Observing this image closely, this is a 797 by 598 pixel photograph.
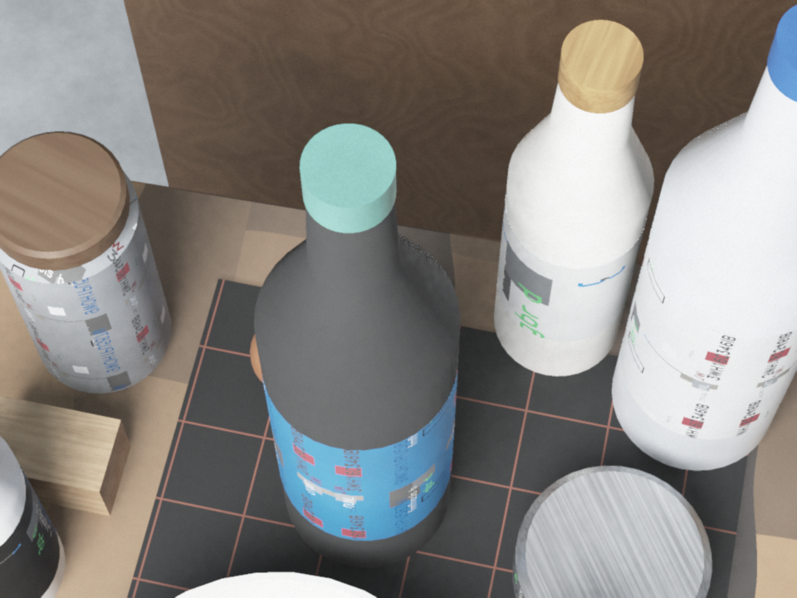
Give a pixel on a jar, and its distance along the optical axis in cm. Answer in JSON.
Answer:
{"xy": [80, 262], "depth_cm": 75.1}

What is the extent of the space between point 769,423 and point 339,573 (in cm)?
20.5

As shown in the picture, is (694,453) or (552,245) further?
(694,453)

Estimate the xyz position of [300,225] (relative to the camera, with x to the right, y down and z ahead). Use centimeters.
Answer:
(-4.8, -3.6, 90.8)

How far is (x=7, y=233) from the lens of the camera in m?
0.745

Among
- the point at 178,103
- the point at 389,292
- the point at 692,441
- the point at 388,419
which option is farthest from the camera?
the point at 178,103

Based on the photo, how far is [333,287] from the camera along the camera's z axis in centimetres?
62.3

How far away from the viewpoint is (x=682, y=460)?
2.763 ft

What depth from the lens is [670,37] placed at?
1.281m

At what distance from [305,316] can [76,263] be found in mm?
148

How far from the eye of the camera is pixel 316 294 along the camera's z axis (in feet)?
2.074

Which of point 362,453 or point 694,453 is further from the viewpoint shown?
point 694,453

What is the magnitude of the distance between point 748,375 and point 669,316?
4.6 cm

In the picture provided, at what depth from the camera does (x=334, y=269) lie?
611mm

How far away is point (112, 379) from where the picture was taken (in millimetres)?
851

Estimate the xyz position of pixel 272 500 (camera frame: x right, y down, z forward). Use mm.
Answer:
(-58, 92, 846)

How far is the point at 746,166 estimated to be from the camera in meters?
0.651

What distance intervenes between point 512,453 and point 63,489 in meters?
0.205
